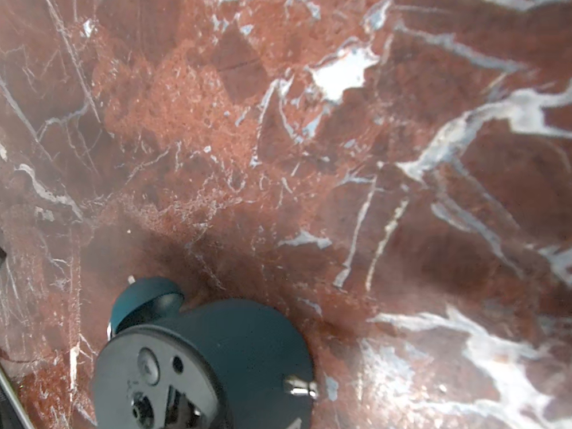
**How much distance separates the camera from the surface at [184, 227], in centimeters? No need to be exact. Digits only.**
19

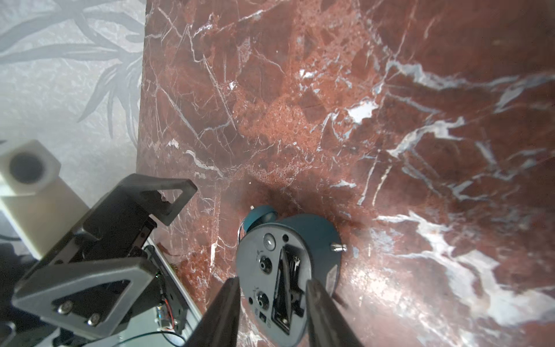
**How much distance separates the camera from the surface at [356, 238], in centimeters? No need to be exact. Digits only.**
16

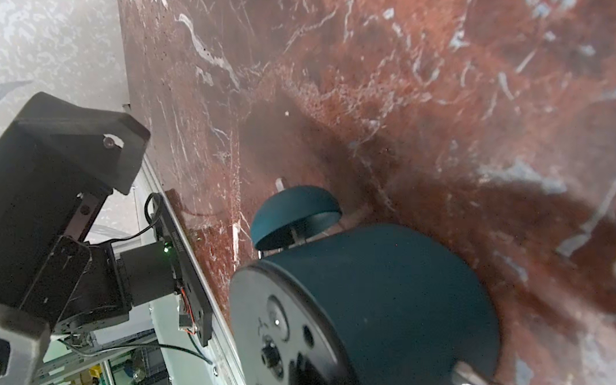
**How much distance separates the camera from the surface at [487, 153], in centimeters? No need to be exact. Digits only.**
11

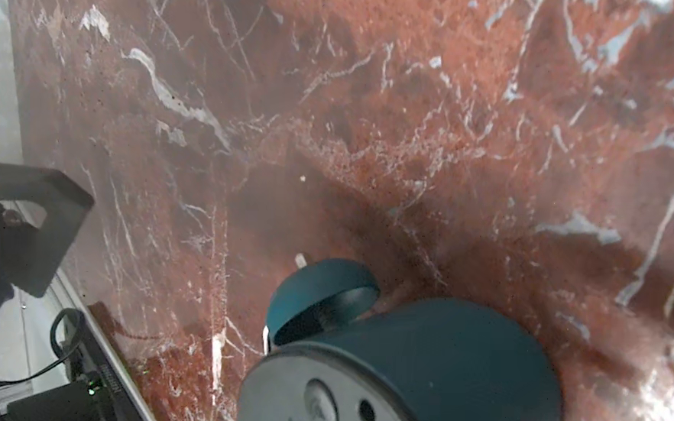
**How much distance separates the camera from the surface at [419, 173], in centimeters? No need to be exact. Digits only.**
16

